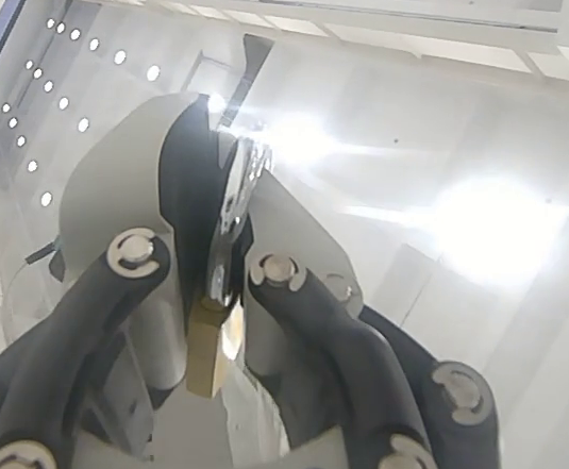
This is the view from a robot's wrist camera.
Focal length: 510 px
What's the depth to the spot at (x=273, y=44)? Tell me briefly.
From where the picture was taken, the spot at (x=273, y=44) is about 8.43 metres away.
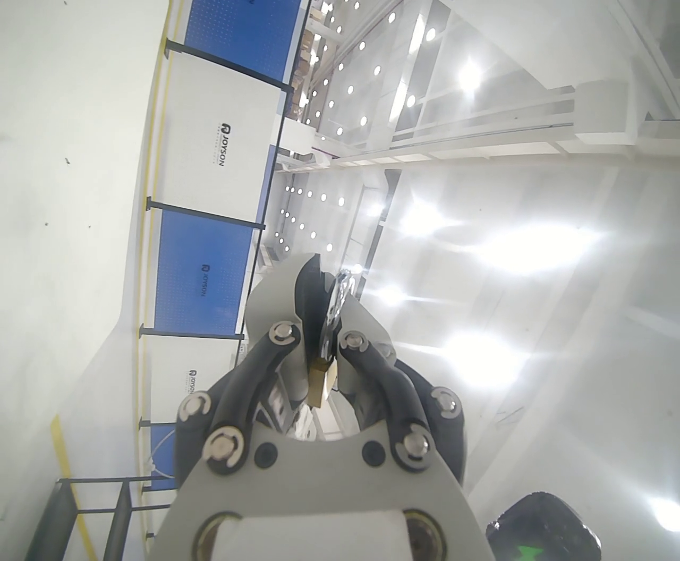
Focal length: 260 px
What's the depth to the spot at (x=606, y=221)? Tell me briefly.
From where the picture was taken, the spot at (x=606, y=221) is about 3.33 metres away.
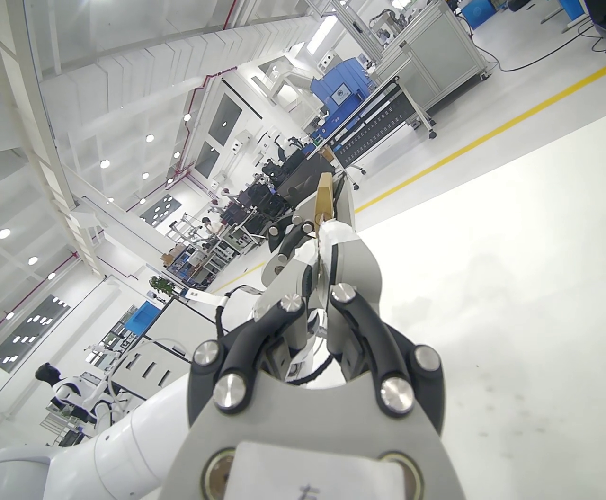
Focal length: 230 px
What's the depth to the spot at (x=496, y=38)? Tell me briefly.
From where the picture was taken, the spot at (x=496, y=38) is about 2.58 metres away.
